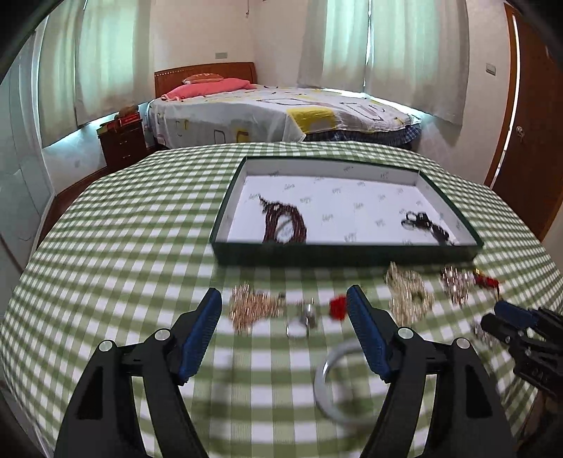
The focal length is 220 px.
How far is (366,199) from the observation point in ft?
1.02

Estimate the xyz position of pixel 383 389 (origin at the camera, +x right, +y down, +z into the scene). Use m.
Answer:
(0.074, 0.115, 0.118)

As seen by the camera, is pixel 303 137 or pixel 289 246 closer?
pixel 289 246

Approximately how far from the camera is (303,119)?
60.3 cm

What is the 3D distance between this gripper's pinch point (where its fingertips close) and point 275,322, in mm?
50

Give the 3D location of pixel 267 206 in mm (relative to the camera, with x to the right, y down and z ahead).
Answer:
(-22, -38, 276)

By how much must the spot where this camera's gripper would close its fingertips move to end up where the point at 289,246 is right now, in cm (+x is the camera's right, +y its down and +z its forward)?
(0.5, -2.5, 5.4)

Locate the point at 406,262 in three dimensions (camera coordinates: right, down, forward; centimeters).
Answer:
(13.2, 2.8, 20.4)

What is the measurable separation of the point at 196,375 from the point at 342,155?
45.2 centimetres

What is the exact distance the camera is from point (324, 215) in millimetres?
275

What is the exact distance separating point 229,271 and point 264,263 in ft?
0.12

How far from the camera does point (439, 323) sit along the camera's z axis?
0.510ft

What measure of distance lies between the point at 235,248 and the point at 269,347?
0.09 metres

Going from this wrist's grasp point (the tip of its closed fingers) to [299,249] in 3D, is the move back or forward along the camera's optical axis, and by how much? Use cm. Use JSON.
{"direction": "forward", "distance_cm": 5.7}

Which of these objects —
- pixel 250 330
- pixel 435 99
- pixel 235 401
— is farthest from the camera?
pixel 435 99

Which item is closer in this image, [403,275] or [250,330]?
[250,330]

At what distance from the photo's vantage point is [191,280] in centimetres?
19.2

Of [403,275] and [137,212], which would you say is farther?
[137,212]

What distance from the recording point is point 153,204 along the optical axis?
0.956ft

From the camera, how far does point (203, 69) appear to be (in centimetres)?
183.1

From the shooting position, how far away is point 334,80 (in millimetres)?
1587

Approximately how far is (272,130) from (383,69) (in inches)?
58.32

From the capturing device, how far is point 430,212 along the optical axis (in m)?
0.29

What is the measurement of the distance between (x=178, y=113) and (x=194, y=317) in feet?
4.79

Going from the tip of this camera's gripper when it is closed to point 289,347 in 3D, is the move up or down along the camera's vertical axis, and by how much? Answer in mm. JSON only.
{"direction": "down", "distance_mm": 50}

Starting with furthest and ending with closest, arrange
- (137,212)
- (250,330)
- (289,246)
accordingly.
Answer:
(137,212), (289,246), (250,330)

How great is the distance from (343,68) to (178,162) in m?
1.86
